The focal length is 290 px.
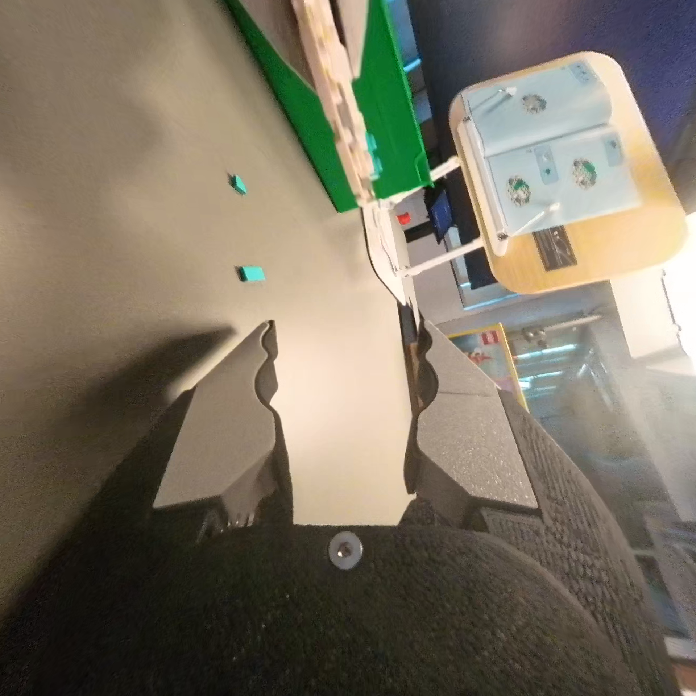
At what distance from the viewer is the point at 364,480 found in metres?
0.233

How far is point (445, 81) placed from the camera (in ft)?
3.640

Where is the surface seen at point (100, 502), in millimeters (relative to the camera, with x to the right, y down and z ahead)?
(-52, 32, 61)

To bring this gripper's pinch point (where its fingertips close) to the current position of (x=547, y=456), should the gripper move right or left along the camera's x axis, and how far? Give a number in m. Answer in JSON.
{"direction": "right", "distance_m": 0.048}

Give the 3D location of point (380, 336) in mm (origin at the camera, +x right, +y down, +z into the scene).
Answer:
(40, -15, 361)

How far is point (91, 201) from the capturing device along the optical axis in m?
0.100

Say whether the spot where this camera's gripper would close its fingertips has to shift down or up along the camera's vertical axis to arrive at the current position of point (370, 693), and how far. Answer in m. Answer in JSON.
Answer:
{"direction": "down", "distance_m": 0.057}

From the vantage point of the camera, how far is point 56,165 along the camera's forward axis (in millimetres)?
94

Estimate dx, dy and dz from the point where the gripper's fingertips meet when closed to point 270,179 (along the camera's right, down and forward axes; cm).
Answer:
(-5.6, -11.0, 6.1)

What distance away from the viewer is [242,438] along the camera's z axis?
7.5cm

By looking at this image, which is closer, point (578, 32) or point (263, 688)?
point (263, 688)

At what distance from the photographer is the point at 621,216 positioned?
38.0 centimetres

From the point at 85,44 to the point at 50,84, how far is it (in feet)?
0.103

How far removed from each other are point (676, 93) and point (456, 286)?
11.228 feet

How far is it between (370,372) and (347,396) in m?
0.069

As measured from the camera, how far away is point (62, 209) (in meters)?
0.092

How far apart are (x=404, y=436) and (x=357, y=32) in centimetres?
34.0

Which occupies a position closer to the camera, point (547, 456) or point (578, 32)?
point (547, 456)

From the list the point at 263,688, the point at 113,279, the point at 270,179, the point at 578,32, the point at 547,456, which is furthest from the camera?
the point at 578,32

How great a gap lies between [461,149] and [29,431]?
21.33 inches

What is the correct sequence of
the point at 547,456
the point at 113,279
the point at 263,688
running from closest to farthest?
the point at 263,688, the point at 547,456, the point at 113,279

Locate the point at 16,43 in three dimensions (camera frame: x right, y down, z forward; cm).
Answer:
(-10.4, -9.6, 9.2)

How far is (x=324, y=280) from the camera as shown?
25.4 centimetres

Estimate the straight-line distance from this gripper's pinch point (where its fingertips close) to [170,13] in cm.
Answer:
19.3

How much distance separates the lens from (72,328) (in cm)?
8.7

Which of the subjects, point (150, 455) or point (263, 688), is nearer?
point (263, 688)

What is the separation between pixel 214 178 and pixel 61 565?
0.557 feet
